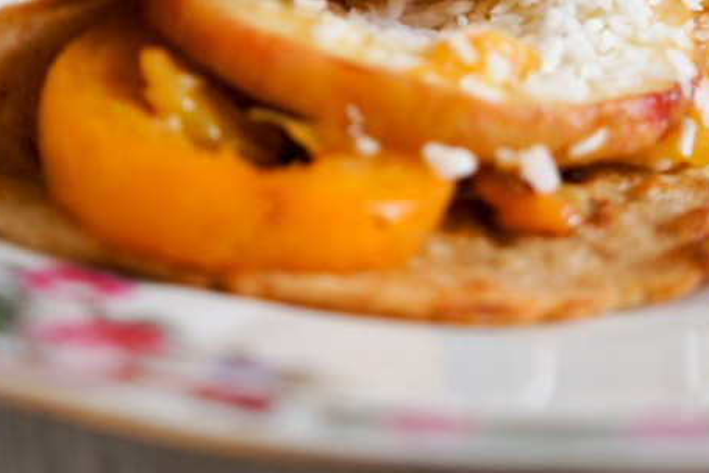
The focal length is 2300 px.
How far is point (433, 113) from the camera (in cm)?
31.1
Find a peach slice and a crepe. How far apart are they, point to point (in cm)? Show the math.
Peach slice: at (386, 80), depth ≈ 31.0 cm
Crepe: at (637, 217), depth ≈ 32.3 cm
Gap across the image ≈ 4.0 cm
Depth gap = 32.3 - 31.0 = 1.3 cm
Straight-line distance = sqrt(gap across the image^2 + depth gap^2) = sqrt(4.0^2 + 1.3^2) = 4.2 cm
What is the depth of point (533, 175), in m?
0.314
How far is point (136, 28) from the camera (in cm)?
32.9
